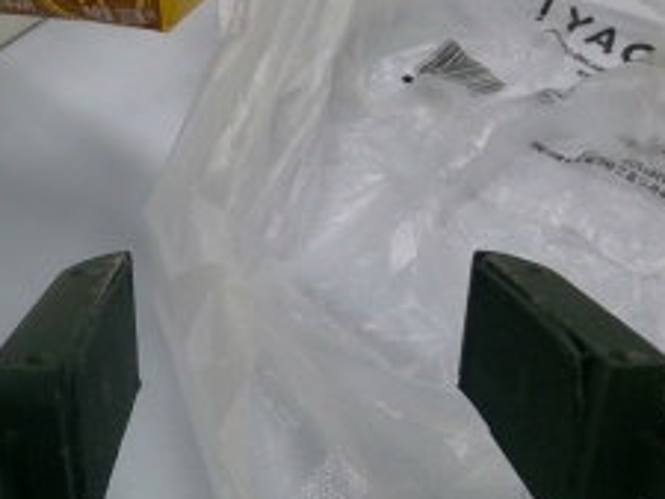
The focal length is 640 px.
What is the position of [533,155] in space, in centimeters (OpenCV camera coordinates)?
(7.0, -3.3, 23.6)

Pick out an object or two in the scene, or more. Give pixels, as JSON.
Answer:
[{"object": "plastic bag", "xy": [462, 249]}]

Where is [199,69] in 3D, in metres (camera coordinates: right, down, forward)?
(-0.061, -0.082, 0.293)

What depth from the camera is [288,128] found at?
22.5 centimetres

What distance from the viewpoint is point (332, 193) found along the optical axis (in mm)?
233

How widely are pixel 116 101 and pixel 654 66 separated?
21.7 cm

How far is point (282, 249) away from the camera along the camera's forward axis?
220 mm

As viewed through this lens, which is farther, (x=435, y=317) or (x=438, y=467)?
(x=435, y=317)

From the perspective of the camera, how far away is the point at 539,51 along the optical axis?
27.8cm

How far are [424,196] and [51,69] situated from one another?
0.200m

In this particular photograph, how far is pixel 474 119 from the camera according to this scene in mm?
251

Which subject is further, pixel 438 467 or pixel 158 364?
pixel 158 364

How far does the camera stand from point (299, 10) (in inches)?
9.44

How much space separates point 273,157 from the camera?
223 millimetres

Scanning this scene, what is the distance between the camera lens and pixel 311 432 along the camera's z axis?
17.8 cm

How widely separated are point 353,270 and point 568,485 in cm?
13.6

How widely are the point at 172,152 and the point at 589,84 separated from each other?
156mm

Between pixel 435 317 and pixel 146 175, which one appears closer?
pixel 435 317
